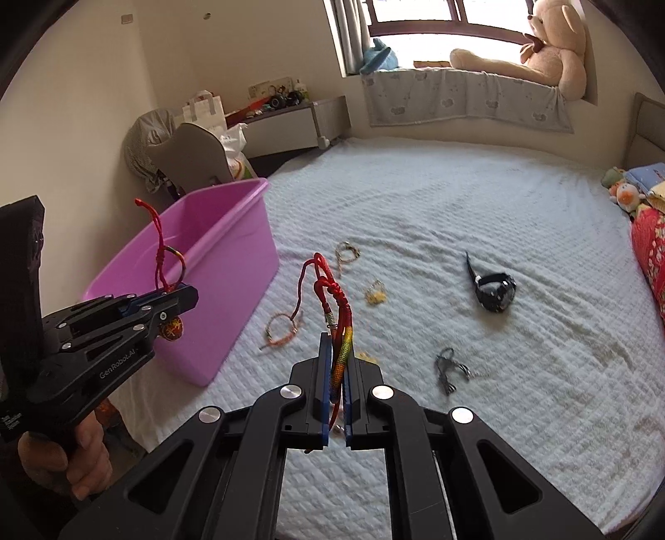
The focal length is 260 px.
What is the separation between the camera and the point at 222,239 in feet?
1.095

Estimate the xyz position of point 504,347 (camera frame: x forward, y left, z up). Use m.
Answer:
(0.301, -0.247, -0.093)

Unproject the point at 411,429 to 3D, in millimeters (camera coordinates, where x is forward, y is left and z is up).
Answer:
(62, -22, -42)

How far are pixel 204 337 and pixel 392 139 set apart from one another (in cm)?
126.0

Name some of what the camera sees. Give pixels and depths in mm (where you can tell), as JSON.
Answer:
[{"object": "orange braided bracelet", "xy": [282, 330]}, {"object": "white bed cover", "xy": [457, 216], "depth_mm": 555}, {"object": "black watch", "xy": [494, 288]}, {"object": "thin bracelet", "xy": [347, 251]}, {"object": "rainbow band", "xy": [328, 290]}]

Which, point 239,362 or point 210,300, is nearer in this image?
point 210,300

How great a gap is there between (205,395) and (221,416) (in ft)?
1.122

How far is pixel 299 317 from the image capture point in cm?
42.1

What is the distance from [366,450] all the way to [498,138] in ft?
4.741

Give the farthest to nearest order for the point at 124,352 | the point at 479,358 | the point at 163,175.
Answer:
the point at 163,175 > the point at 479,358 > the point at 124,352

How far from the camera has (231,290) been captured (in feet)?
1.231

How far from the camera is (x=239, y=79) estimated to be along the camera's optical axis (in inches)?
45.99

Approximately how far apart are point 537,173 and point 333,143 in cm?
100.0

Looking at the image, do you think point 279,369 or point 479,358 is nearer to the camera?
point 479,358

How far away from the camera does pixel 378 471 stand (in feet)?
0.754

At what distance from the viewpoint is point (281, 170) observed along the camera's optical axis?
3.384 ft

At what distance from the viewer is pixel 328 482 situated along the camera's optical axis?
0.748 feet

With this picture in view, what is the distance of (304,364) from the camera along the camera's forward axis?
9.7cm
